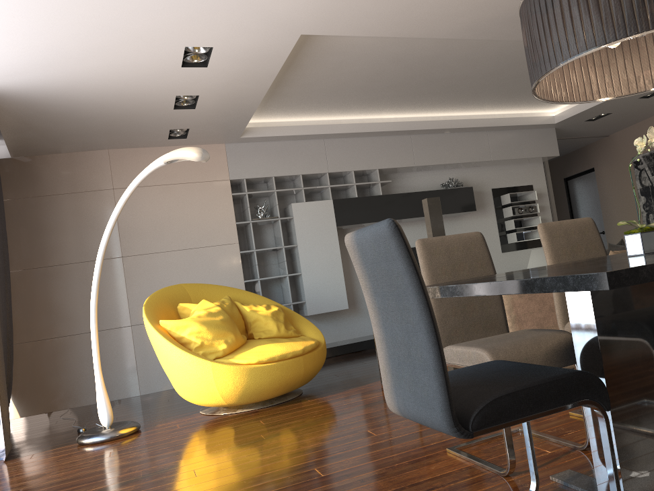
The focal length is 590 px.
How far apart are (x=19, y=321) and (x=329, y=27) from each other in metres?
4.22

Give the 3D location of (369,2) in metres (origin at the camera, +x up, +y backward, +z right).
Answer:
(1.50, -3.65, 0.27)

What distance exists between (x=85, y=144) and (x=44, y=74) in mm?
1852

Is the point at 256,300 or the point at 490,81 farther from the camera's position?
the point at 490,81

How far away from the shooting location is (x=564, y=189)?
10667 millimetres

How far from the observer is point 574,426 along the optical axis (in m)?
2.63

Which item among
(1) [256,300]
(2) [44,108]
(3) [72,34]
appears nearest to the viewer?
(3) [72,34]

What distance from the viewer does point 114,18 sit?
354 cm

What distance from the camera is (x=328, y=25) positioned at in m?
3.93

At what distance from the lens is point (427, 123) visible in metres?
7.17

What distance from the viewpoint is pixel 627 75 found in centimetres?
208

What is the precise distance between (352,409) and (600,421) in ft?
7.85

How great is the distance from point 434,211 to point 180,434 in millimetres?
2190

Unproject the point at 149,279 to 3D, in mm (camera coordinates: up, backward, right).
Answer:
(-349, -6269, -1796)

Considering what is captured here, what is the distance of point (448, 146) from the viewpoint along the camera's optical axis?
7472 mm

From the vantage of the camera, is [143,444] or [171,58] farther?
[171,58]

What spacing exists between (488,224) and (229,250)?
3.57 meters

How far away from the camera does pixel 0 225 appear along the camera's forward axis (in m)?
5.59

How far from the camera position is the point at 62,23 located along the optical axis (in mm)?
3533

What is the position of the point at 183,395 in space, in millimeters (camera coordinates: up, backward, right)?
(-1057, -4311, -1003)

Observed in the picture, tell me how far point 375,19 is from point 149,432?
10.5 ft

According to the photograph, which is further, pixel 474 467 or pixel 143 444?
pixel 143 444

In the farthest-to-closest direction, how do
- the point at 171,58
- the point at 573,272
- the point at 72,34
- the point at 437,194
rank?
1. the point at 437,194
2. the point at 171,58
3. the point at 72,34
4. the point at 573,272
